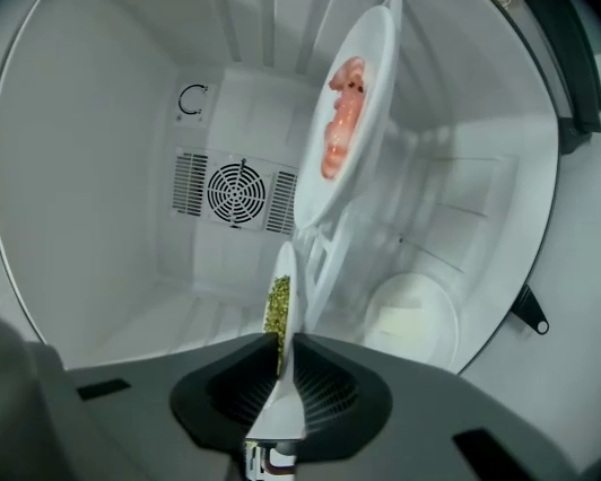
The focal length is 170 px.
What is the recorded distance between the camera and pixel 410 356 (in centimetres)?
16.2

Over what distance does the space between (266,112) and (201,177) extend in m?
0.127

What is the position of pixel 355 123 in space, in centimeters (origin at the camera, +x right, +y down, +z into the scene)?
(2.5, -5.3, 6.8)

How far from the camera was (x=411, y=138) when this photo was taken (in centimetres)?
23.2

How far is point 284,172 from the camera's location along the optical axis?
23.1 centimetres

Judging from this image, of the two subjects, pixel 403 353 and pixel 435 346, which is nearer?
pixel 435 346

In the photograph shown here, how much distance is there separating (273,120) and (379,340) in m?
0.344

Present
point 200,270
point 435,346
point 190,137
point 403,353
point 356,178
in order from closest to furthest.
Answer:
point 356,178 < point 435,346 < point 403,353 < point 190,137 < point 200,270

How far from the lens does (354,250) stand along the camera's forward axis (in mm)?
291

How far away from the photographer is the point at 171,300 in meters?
0.218

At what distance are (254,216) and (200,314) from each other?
0.563 feet

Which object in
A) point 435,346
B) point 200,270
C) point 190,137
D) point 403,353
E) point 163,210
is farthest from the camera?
point 200,270

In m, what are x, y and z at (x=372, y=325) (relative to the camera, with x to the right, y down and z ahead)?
(0.115, 0.132, 0.239)

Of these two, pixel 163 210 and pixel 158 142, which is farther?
pixel 163 210

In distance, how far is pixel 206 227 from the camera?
9.38 inches

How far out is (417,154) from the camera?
0.232 metres

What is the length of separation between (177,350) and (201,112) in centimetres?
31.7

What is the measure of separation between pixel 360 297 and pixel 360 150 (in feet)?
0.960

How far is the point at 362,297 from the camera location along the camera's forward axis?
0.301 metres

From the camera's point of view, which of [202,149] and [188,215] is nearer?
[202,149]

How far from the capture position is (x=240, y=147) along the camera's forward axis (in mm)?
210

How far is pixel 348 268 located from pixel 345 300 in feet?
0.238

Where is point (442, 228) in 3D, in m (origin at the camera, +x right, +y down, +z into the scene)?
(0.176, -0.017, 0.180)
